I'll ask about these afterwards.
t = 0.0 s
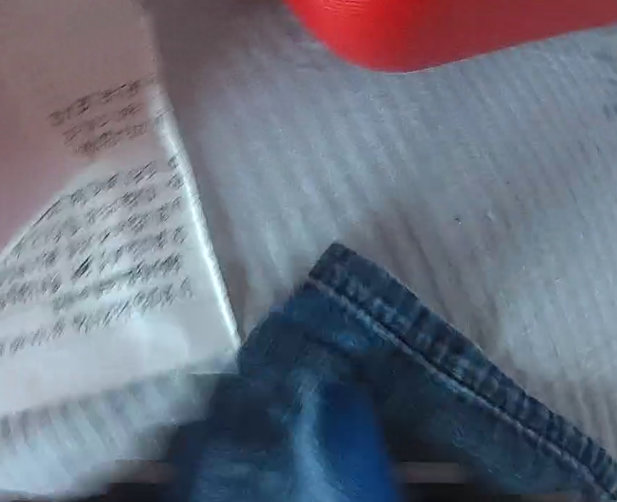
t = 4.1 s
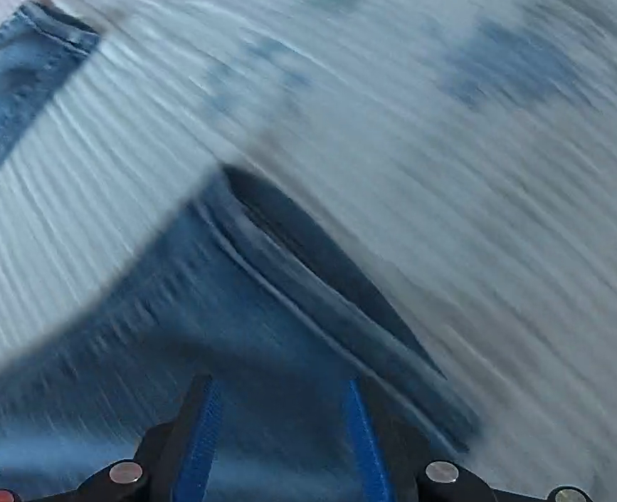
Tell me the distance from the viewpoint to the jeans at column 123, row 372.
It's roughly 170 mm from the lens.
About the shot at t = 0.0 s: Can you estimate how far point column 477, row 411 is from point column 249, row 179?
Roughly 108 mm.
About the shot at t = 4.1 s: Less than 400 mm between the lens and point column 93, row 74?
yes
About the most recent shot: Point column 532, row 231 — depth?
Around 155 mm.
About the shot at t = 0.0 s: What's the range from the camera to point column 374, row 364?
About 127 mm from the camera.
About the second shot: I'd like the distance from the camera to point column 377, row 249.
166 mm from the camera.
